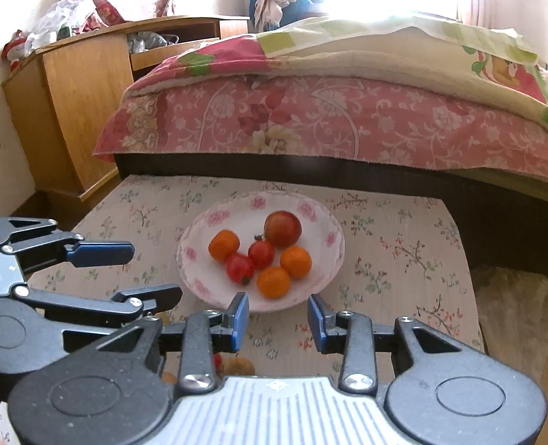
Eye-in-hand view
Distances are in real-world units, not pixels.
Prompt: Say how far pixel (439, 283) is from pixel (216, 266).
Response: roughly 0.251 m

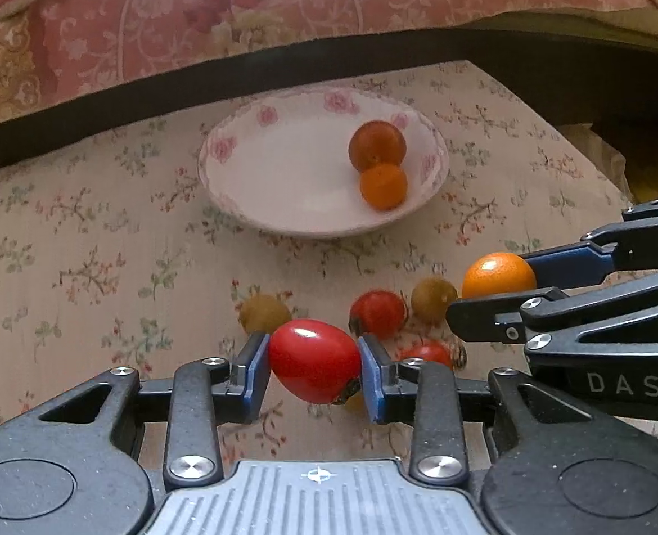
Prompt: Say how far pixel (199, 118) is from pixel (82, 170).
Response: roughly 0.126 m

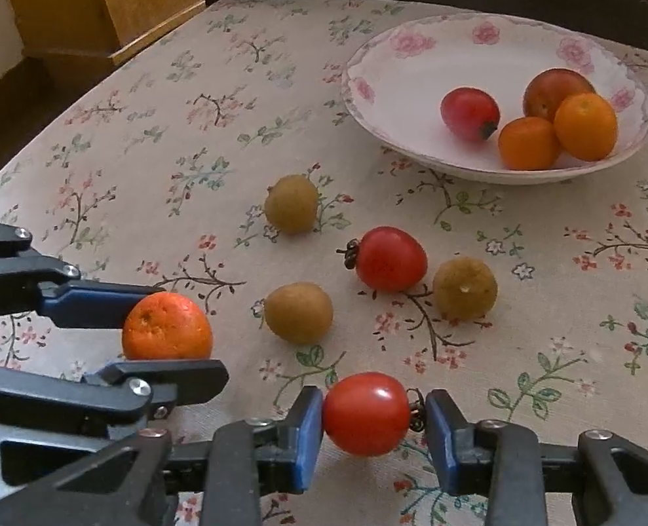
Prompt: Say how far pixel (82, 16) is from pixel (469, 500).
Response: roughly 0.984 m

